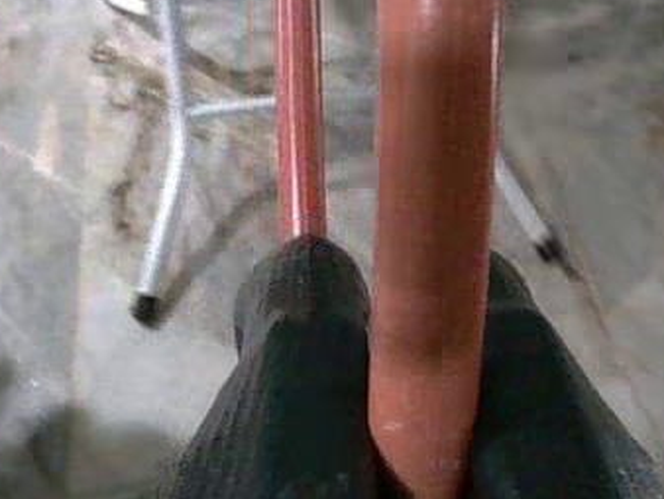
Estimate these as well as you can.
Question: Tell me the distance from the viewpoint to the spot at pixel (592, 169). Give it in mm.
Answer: I'd estimate 1086 mm.

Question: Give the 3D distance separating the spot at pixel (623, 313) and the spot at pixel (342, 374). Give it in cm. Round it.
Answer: 96 cm

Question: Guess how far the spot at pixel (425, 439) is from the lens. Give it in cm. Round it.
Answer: Approximately 6 cm.

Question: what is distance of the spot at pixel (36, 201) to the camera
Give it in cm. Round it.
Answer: It's 105 cm away.

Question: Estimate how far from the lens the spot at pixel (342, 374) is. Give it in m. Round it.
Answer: Estimated at 0.07 m.

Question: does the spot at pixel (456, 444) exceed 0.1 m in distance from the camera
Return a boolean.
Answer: false

